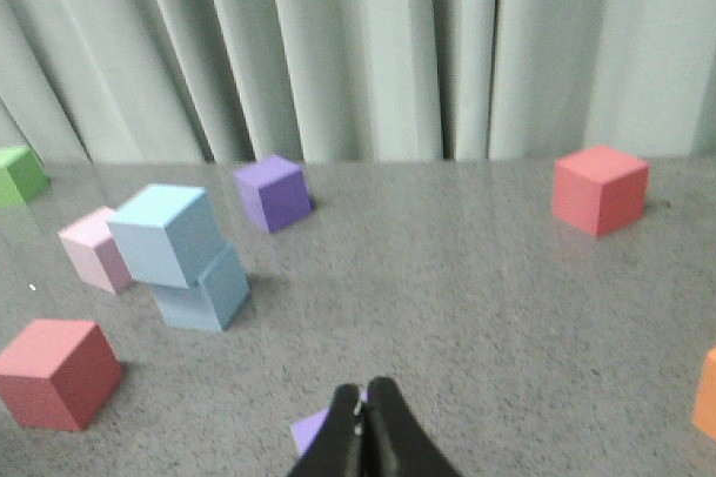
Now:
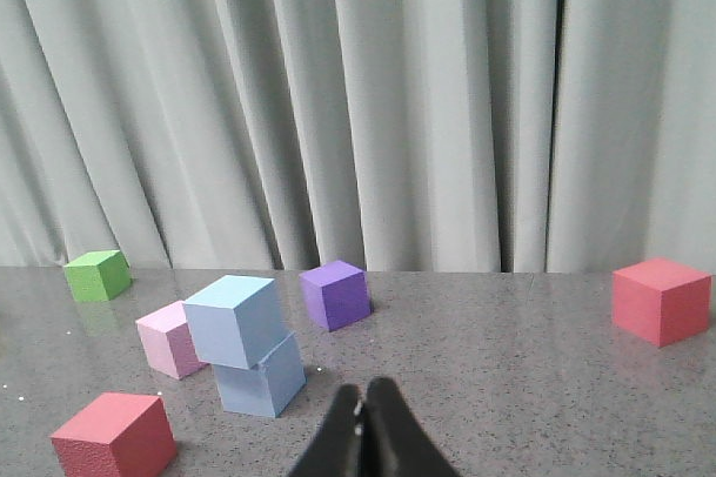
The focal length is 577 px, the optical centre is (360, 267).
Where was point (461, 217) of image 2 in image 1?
[402, 104]
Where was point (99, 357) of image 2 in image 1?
[24, 272]
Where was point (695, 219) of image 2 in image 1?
[637, 100]
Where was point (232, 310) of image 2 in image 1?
[162, 228]
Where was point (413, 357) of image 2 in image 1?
[358, 259]
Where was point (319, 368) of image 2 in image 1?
[263, 275]
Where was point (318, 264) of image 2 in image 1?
[251, 156]
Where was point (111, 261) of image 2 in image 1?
[22, 162]
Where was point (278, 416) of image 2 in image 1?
[224, 330]
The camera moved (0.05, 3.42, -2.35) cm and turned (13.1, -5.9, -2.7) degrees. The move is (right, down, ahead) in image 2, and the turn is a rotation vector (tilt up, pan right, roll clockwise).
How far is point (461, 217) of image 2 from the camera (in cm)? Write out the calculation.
Match in image 1: (402, 104)
Lens distortion: small
With the camera's turn undone = (402, 104) rotated by (-13.1, 5.9, 2.7) degrees = (464, 242)
Parallax in y = 242 - 217 = 25 px
Pixels from centre = 242 - 267 = -25 px
Depth = (focal length * move down - pixels from centre * move ahead) / parallax = (577 * 3.42 - (-25) * (-2.35)) / 25 = (1973.34 - 58.75) / 25 = 1914.59 / 25 = 76.6 cm
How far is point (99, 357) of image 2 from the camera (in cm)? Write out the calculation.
Match in image 1: (24, 272)
Lens distortion: small
With the camera's turn undone = (24, 272) rotated by (-13.1, 5.9, 2.7) degrees = (89, 388)
Parallax in y = 388 - 357 = 31 px
Pixels from centre = 388 - 267 = 121 px
Depth = (focal length * move down - pixels from centre * move ahead) / parallax = (577 * 3.42 - 121 * (-2.35)) / 31 = (1973.34 - (-284.35)) / 31 = 2257.69 / 31 = 72.8 cm
